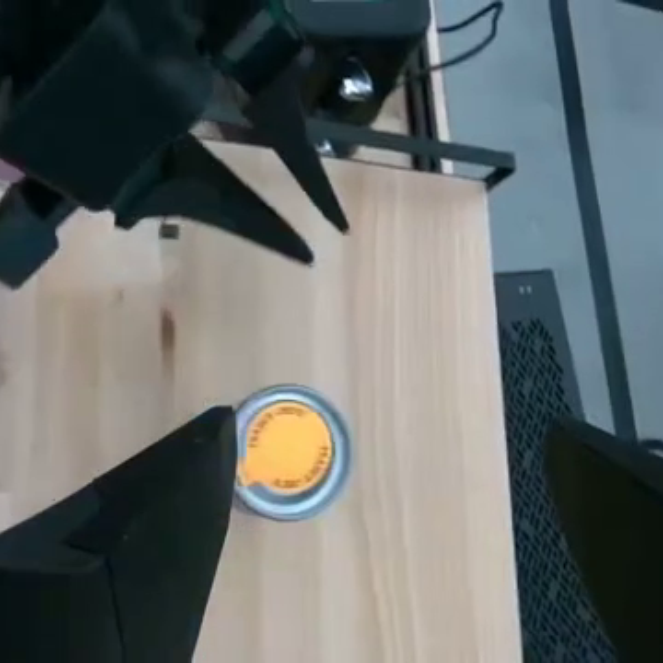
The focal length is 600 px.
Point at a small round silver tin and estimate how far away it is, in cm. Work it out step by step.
Position in the image: (280, 505)
Edges: (293, 385), (293, 520)
Apparent span = 520 - 385 = 135 px
Actual span ≈ 4.8 cm
Depth = focal length * actual span / apparent span = 600 * 4.8 / 135 = 21.3 cm
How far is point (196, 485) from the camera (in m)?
0.082
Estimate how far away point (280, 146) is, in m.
0.211
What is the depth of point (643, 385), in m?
1.576
